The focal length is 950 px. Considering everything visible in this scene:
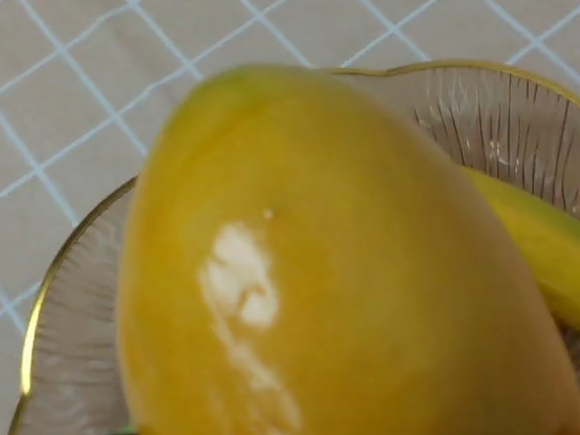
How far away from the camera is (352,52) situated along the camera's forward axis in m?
0.380

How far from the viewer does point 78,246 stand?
345 mm

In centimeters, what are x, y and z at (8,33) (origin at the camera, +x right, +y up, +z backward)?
(-11.5, 7.5, -39.9)

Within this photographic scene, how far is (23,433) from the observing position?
308 mm

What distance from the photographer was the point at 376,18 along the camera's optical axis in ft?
1.270

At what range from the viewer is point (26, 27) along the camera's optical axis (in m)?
0.399

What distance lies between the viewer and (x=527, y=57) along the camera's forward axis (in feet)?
1.220

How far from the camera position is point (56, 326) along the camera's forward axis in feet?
1.080

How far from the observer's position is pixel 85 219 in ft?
1.151

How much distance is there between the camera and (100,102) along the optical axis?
37.7cm

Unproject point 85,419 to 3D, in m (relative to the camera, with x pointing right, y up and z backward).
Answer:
(-0.066, -0.066, -0.311)

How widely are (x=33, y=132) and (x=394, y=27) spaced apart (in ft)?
0.486

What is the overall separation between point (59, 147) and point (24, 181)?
0.019 meters

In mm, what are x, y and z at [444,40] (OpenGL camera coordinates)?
(62, 71, -379)

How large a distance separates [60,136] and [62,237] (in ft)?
0.143
